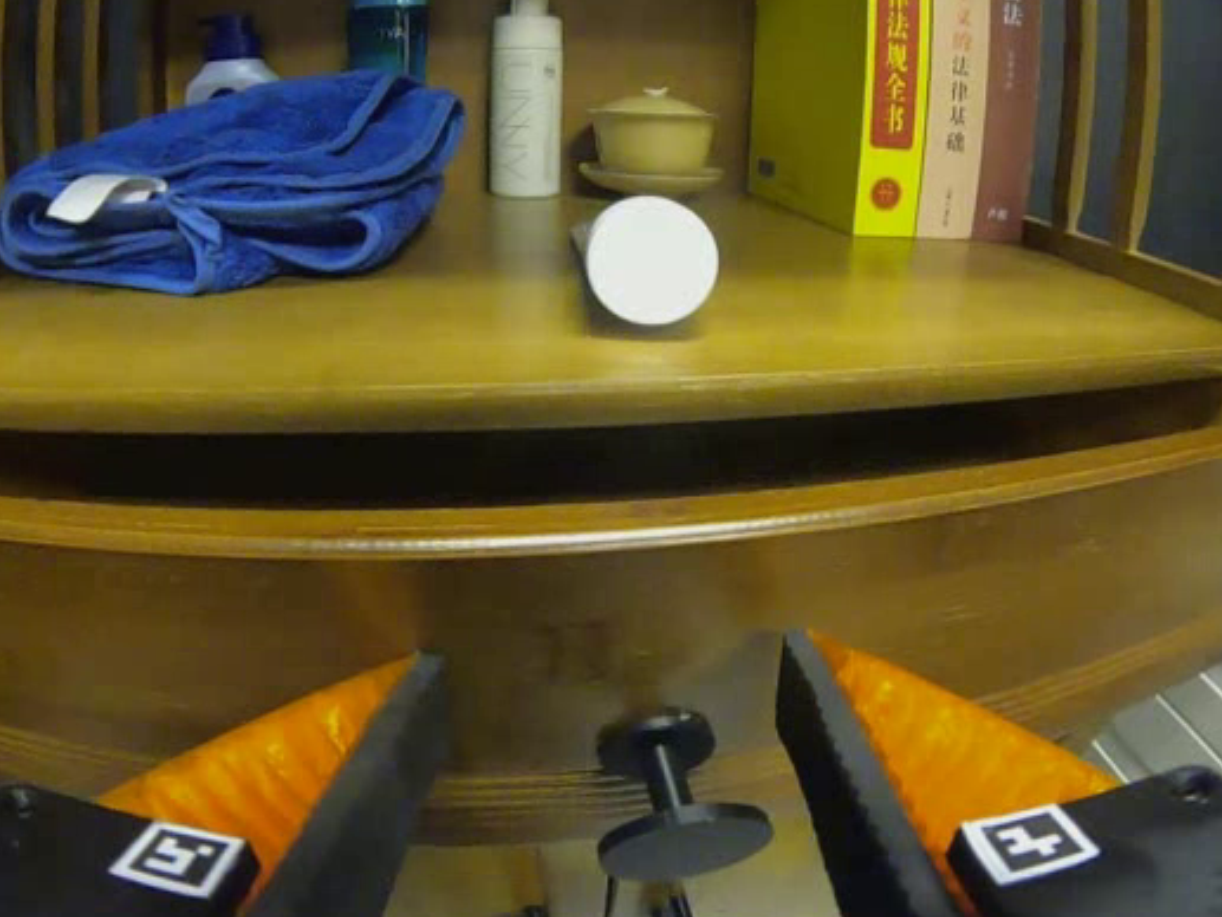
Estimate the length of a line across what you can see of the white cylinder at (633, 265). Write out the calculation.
True size ~ 4.0 cm
Edges: (577, 265), (717, 265)
Size in pixels = 717 - 577 = 140 px
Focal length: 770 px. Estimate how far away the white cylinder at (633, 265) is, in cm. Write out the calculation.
Depth = focal length * true size / size in pixels = 770 * 4.0 / 140 = 22.0 cm
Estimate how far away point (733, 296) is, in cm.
26.6
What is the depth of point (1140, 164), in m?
0.309
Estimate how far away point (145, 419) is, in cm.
17.2
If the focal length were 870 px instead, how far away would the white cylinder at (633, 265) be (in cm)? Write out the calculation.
Depth = focal length * true size / size in pixels = 870 * 4.0 / 140 = 24.9 cm
